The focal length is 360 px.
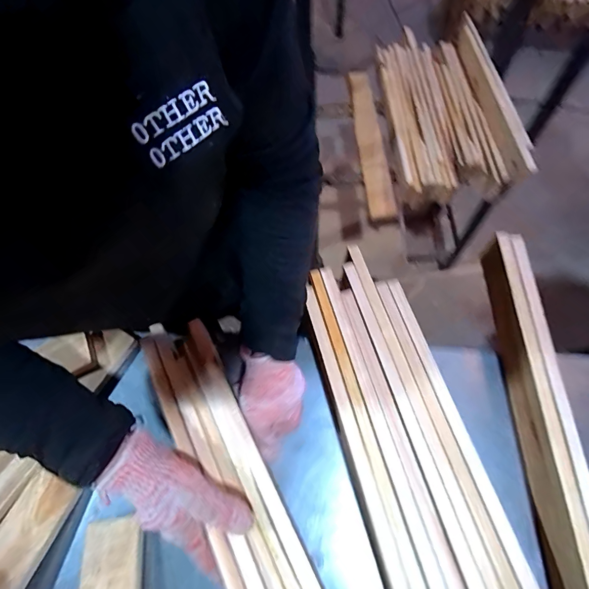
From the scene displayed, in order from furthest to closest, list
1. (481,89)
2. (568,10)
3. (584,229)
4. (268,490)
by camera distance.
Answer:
(568,10) > (584,229) > (481,89) > (268,490)

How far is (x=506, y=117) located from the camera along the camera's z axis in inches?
30.24

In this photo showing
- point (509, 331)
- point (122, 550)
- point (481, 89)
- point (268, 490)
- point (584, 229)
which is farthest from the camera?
point (584, 229)

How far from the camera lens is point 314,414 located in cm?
44.6

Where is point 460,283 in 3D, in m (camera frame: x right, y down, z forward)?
(0.608, -0.042, 1.310)

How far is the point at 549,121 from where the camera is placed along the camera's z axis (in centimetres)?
158.6

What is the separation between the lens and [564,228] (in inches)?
55.79

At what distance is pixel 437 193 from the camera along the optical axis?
0.795 m

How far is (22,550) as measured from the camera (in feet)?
1.280

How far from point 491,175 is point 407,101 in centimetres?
29.0

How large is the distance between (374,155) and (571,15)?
4.737ft

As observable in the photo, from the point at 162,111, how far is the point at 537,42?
220.4cm

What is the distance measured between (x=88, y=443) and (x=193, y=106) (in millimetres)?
295

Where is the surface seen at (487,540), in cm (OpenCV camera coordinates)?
(18.0, 22.9, 33.3)

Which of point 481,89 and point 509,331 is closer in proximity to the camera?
point 509,331

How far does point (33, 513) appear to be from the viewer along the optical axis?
1.323 feet

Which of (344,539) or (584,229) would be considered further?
(584,229)

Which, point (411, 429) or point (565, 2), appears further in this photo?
point (565, 2)

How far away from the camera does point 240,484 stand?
36.1cm

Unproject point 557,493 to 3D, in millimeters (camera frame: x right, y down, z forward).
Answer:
(269, 202, 364)

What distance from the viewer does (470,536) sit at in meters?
0.335

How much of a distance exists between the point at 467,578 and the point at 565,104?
6.232ft

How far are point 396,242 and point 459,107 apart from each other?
1.368 ft
